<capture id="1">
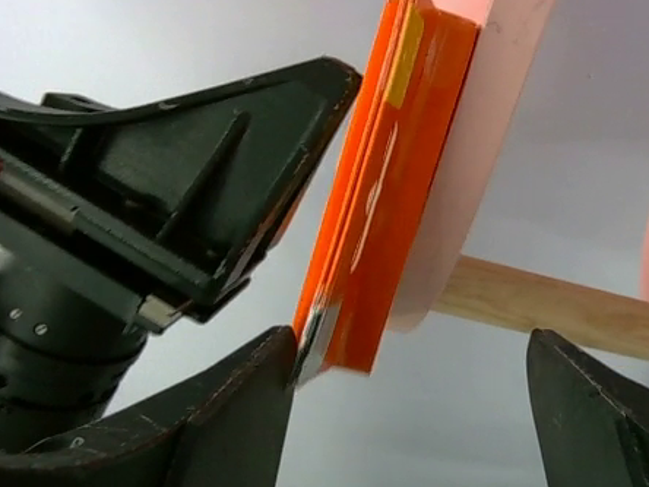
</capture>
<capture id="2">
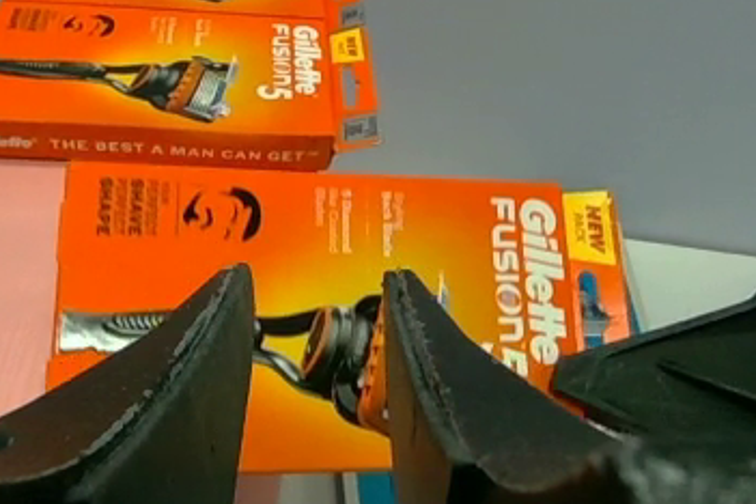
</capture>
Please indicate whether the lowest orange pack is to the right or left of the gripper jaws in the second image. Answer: right
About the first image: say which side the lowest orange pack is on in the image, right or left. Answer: right
